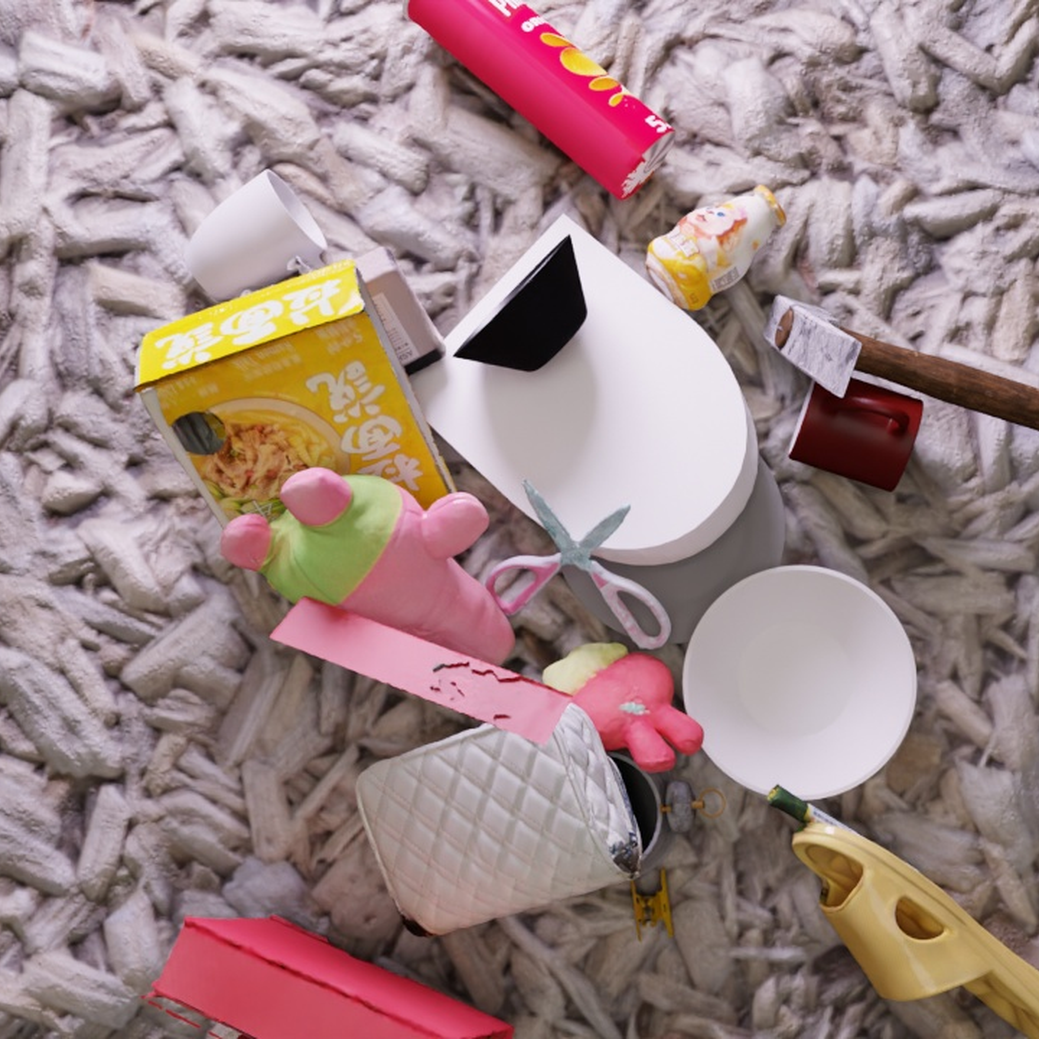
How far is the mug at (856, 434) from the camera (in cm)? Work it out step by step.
Edges: (803, 413), (914, 449)
Real size: about 8.6 cm
Size in the image = sqrt((914 - 803)^2 + (449 - 413)^2) = 117 px
Focal length: about 1320 px
Depth = focal length * real size / size in the image = 1320 * 8.6 / 117 = 97.0 cm
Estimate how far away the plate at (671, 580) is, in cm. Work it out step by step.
Edges: (584, 606), (780, 492)
Real size: about 17.6 cm
Size in the image = sqrt((780 - 584)^2 + (606 - 492)^2) = 227 px
Depth = focal length * real size / size in the image = 1320 * 17.6 / 227 = 102.3 cm
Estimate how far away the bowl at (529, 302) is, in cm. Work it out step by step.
Edges: (571, 236), (452, 355)
Real size: about 12.4 cm
Size in the image = sqrt((571 - 452)^2 + (355 - 236)^2) = 168 px
Depth = focal length * real size / size in the image = 1320 * 12.4 / 168 = 97.4 cm
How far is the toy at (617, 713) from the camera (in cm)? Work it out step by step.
Edges: (584, 644), (689, 755)
Real size: about 11.3 cm
Size in the image = sqrt((689 - 584)^2 + (755 - 644)^2) = 153 px
Depth = focal length * real size / size in the image = 1320 * 11.3 / 153 = 97.5 cm
